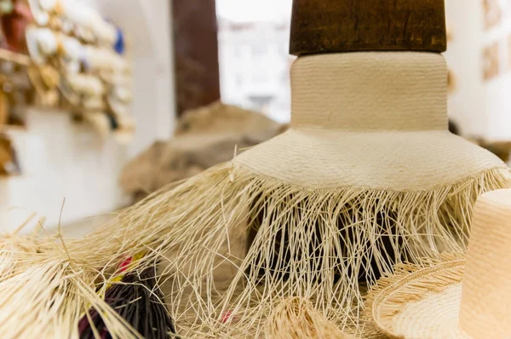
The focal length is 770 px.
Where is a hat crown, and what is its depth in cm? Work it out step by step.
Pixel: (370, 91)
Edges: (291, 91), (446, 91)
Size in the image = 446 − 291 = 155 px
True size ≈ 17.9 cm
Distance from the camera = focal length × true size / size in the image = 770 × 17.9 / 155 = 88.9 cm
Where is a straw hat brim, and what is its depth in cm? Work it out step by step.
Pixel: (368, 159)
Edges: (235, 159), (506, 167)
Size in the image = √((506 − 235)² + (167 − 159)²) = 271 px
True size ≈ 29.8 cm
Distance from the camera = focal length × true size / size in the image = 770 × 29.8 / 271 = 84.7 cm
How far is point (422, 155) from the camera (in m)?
0.84
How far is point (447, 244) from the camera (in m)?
0.84
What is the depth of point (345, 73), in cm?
88.1
